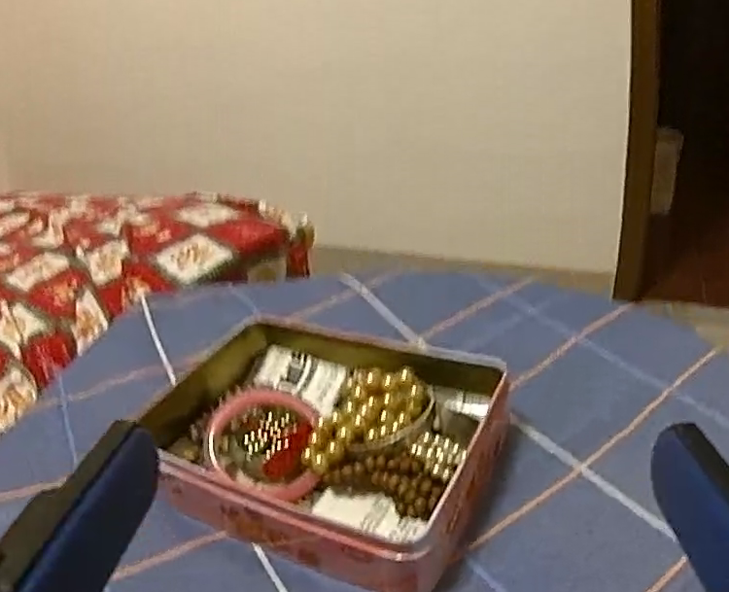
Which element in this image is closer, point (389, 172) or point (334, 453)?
point (334, 453)

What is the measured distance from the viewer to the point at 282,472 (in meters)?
0.34

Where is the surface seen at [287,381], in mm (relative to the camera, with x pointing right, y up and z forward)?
(-57, -63, 434)

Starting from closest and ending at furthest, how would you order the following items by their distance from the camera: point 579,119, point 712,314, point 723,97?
point 579,119 → point 712,314 → point 723,97

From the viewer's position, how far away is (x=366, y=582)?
10.81 inches

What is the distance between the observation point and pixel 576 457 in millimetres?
337

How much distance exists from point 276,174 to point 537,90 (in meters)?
0.79

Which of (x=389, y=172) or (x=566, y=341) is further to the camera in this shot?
(x=389, y=172)

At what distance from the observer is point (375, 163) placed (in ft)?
5.24

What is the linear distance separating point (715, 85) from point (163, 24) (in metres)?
2.49

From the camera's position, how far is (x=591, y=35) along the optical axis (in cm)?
122.5

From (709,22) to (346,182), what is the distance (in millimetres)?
2051

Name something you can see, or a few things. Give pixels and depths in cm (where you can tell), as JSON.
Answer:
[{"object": "open pink tin", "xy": [310, 534], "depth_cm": 27.5}, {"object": "pink bangle", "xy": [261, 441]}]

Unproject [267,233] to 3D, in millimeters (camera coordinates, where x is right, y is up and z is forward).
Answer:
(-121, 76, 733)

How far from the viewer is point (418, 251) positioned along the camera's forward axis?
1.69m

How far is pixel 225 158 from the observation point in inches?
69.26

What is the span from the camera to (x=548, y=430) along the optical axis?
36.2 cm

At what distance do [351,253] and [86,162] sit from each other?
3.477ft
